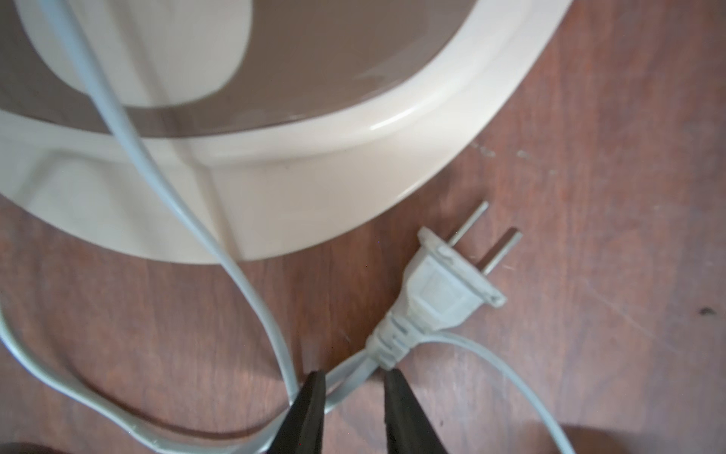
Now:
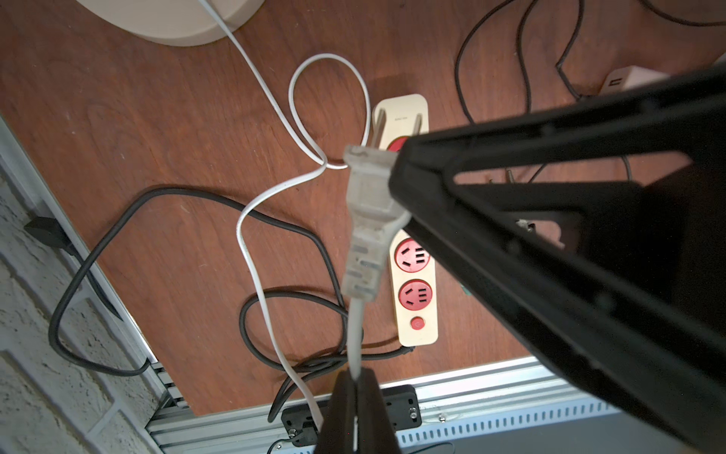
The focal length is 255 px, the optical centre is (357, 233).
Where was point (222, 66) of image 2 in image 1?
[218, 295]
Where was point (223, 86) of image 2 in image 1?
[209, 331]
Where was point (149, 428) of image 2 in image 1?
out of view
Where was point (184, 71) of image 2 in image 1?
[136, 282]
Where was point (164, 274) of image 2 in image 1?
out of view
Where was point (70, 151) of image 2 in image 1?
out of view
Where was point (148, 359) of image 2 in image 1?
out of view
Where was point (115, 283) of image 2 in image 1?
out of view
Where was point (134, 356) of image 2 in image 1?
out of view
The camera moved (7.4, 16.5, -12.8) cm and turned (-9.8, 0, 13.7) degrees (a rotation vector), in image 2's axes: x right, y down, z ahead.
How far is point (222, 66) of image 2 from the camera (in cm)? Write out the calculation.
In image 1: (218, 295)
Lens distortion: small, but non-square pixels can throw off triangulation
Depth ~ 23.7 cm
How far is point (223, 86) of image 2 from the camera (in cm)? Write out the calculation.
In image 1: (209, 331)
Lens distortion: small, but non-square pixels can throw off triangulation
Depth ~ 24.2 cm
